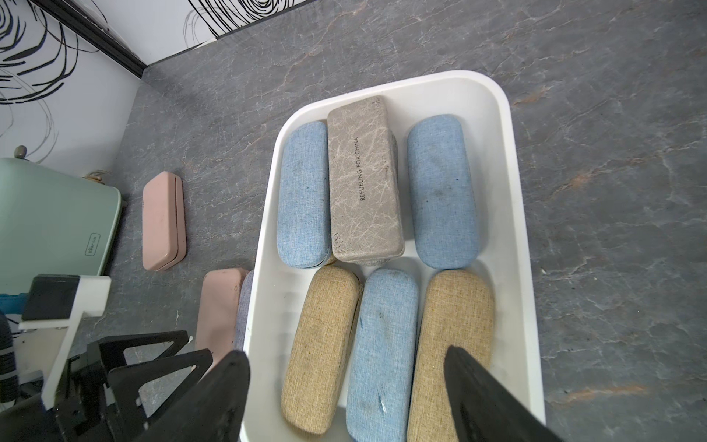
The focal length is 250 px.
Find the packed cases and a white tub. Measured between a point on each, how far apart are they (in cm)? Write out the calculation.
Packed cases: pixel (367, 179), depth ≈ 24.4 cm
White tub: pixel (513, 230), depth ≈ 19.0 cm
Difference in the image plane ≈ 11.7 cm
Depth difference = 24.4 - 19.0 = 5.4 cm
Straight-line distance = sqrt(difference in the image plane^2 + depth difference^2) = sqrt(11.7^2 + 5.4^2) = 12.9 cm
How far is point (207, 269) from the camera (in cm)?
39.4
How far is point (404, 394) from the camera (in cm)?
21.9
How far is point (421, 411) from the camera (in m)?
0.21
